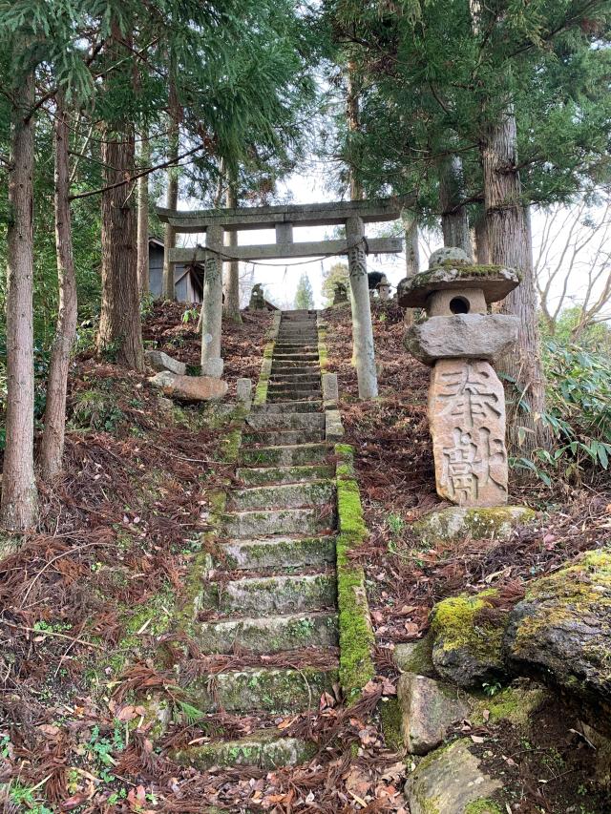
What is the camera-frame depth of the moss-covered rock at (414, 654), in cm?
330.6
